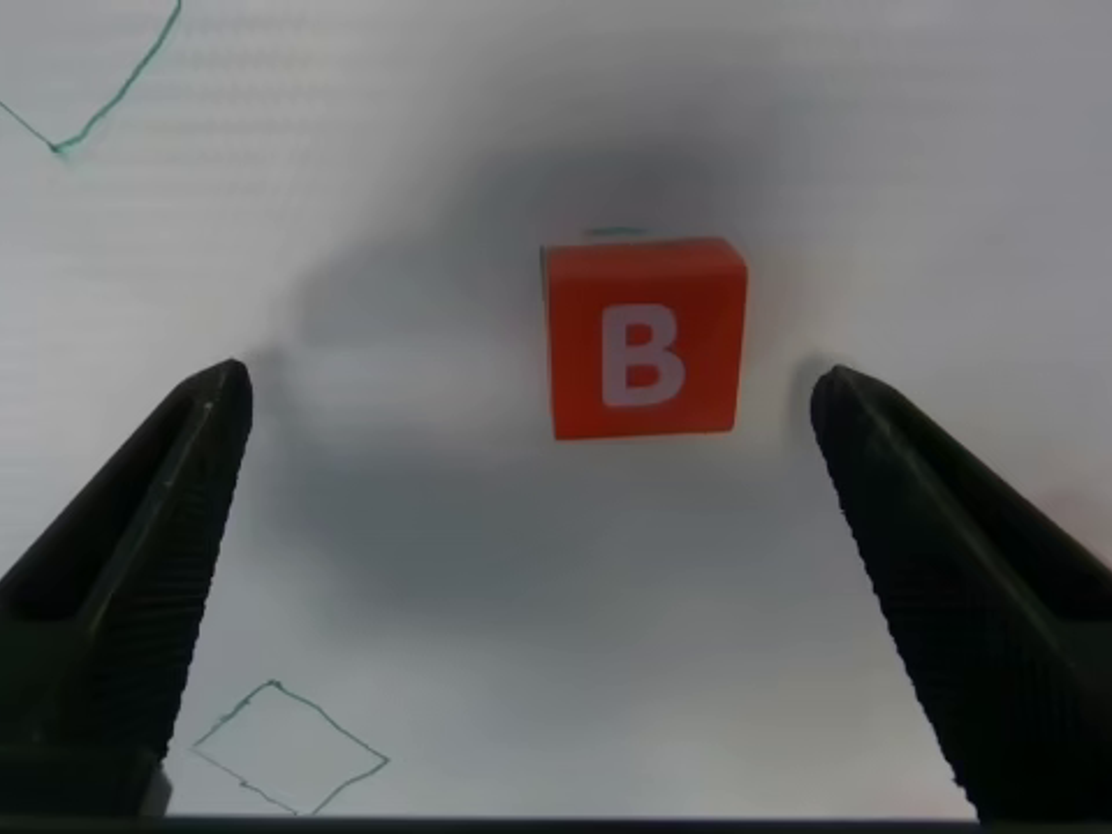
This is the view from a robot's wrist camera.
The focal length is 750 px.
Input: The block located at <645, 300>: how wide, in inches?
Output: roughly 1.2 inches
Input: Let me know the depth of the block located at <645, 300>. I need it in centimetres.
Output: 11.2 centimetres, roughly.
